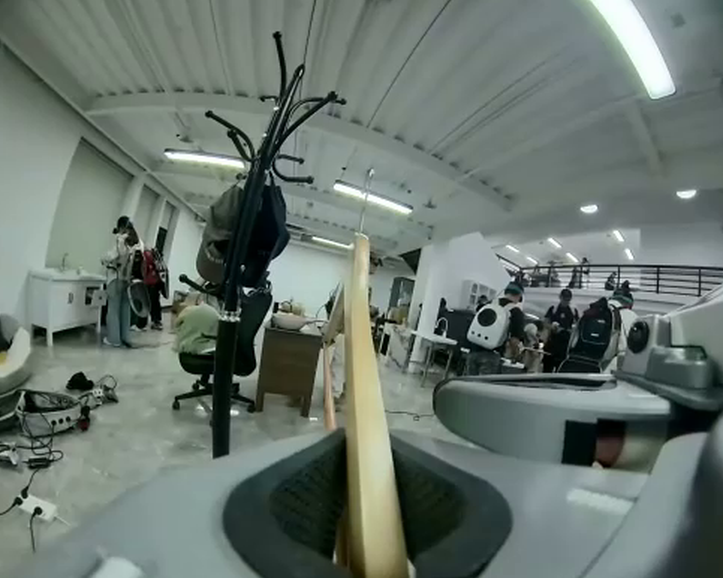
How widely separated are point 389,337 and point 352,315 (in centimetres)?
464.4

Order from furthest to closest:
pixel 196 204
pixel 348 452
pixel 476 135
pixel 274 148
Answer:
pixel 196 204, pixel 476 135, pixel 274 148, pixel 348 452

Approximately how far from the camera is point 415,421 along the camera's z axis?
6.999 feet

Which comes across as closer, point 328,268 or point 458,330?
point 458,330

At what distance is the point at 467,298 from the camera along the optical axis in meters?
4.48

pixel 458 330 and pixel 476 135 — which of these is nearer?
pixel 476 135

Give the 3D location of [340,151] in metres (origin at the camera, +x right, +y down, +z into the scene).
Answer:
(-0.268, -1.810, 2.802)

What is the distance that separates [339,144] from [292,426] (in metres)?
3.14

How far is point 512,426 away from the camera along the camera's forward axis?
6.6cm

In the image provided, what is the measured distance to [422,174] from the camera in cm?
293.3

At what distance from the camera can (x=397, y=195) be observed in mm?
3650

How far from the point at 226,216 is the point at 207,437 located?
1.53 meters

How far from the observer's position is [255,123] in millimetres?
2323

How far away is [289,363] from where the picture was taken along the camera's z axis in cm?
174.4

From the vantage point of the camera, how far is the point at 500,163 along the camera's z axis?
2.24 m

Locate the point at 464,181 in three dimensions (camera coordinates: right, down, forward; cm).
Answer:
(128.8, -137.8, 264.4)

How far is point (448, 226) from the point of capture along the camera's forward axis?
13.883 feet

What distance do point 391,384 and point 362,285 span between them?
3.45 meters

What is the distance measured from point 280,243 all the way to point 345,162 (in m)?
2.99

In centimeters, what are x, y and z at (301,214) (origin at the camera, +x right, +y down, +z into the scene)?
(-136.1, -172.4, 507.7)

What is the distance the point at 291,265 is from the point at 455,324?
3673mm

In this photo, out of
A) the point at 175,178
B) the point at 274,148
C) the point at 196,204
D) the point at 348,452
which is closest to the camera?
the point at 348,452

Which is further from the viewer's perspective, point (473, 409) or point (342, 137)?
point (342, 137)
